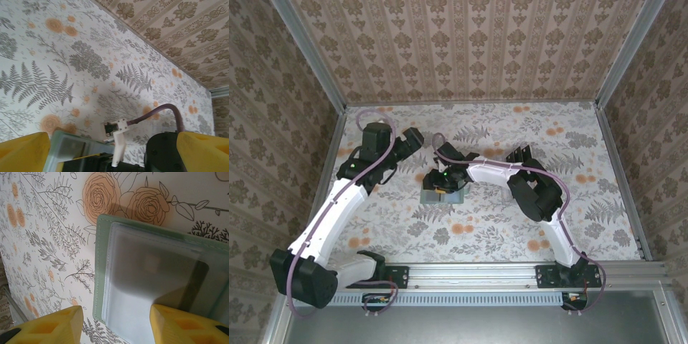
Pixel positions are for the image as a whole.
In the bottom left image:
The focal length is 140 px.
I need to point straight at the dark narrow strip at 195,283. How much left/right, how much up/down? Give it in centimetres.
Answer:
Slide 4 centimetres to the right and 3 centimetres up.
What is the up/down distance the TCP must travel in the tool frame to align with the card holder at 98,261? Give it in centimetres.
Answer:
Offset is 2 centimetres up.
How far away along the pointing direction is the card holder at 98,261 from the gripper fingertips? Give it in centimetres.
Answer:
Something like 3 centimetres.
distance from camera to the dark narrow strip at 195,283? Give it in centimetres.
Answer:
It's 7 centimetres away.
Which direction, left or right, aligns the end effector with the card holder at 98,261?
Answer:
Pretty sure it's left.
